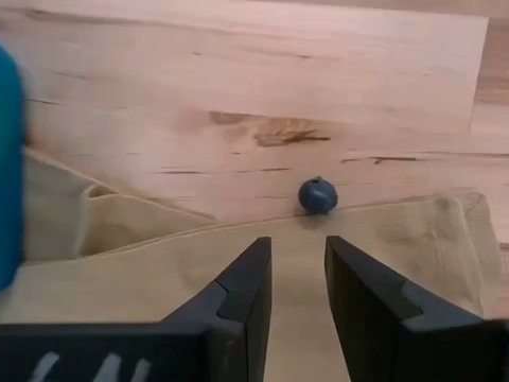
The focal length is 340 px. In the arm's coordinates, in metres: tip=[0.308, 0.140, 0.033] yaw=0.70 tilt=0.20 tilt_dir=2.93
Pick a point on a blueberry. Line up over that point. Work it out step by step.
Blueberry: at (316, 196)
Going straight down, the gripper lands at: (306, 219)
Error right in the image ≈ 0.004 m
Error up in the image ≈ 0.011 m
Image right, in the arm's axes = (cos(yaw), sin(yaw)) = (cos(0.70), sin(0.70)) = (0.765, 0.644)
Image up, in the arm's axes = (-sin(yaw), cos(yaw)) = (-0.644, 0.765)
Move = error right × image right + error up × image up = 0.004 × (0.765, 0.644) + 0.011 × (-0.644, 0.765) = (-0.004, 0.011) m
Target = tip + move = (0.308, 0.140) + (-0.004, 0.011) = (0.304, 0.151) m
Distance to move = √((-0.004)² + 0.011²) = 0.012 m
Already lined up (within 0.02 m)? 0.012 < 0.02, so yes
